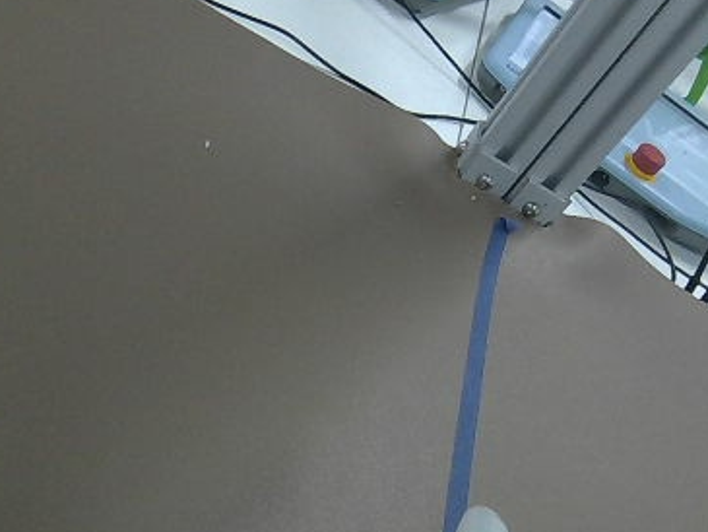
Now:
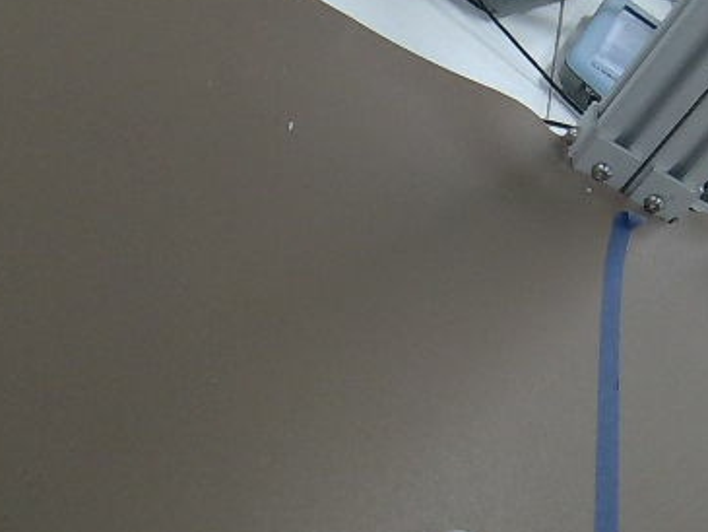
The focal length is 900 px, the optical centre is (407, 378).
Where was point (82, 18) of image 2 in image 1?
[22, 49]
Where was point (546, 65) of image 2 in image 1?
[465, 64]
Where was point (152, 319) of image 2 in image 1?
[79, 317]
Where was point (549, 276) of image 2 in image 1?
[430, 276]
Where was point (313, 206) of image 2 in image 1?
[222, 217]
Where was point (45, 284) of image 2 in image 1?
out of view
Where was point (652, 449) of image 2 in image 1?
[507, 424]
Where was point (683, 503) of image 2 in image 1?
[528, 469]
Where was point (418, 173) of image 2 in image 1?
[318, 185]
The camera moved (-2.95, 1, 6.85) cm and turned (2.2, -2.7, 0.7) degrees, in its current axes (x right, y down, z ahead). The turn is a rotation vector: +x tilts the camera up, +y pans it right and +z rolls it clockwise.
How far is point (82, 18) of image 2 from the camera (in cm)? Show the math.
Same point in image 1: (22, 49)
Lens distortion: small
With the camera's turn undone = (22, 49) rotated by (-2.2, 2.7, -0.7) degrees = (72, 98)
Shift in y = 98 − 18 = 80 px
Pixels from centre = 98 − 378 = -280 px
Depth = (focal length × move down − pixels from centre × move ahead) / shift = (900 × 1 − (-280) × 6.85) / 80 = (900 − (-1918)) / 80 = 2818 / 80 = 35.2 cm
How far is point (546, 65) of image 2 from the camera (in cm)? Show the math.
Same point in image 1: (465, 64)
Lens distortion: small
With the camera's turn undone = (465, 64) rotated by (-2.2, 2.7, -0.7) degrees = (503, 100)
Shift in x = 503 − 546 = -43 px
Pixels from centre = 503 − 407 = 96 px
Depth = (focal length × move right − pixels from centre × move ahead) / shift = (900 × (-2.95) − 96 × 6.85) / (-43) = (-2655 − 657.6) / (-43) = -3312.6 / (-43) = 77.0 cm
